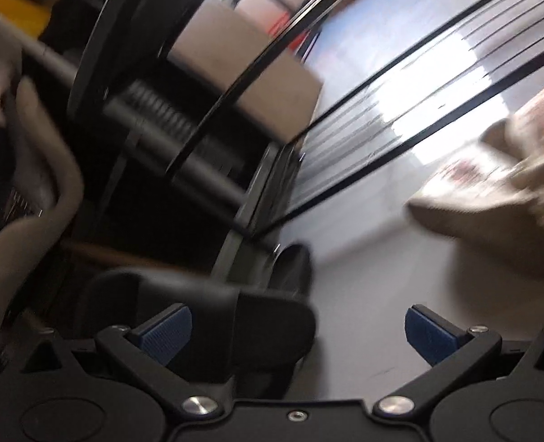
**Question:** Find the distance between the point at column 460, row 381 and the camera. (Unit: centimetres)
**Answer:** It's roughly 6.1cm from the lens.

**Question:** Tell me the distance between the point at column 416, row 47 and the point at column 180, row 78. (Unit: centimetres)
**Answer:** Somewhere around 51.6cm.

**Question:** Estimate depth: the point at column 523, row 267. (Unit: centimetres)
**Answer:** Estimated at 21.9cm.

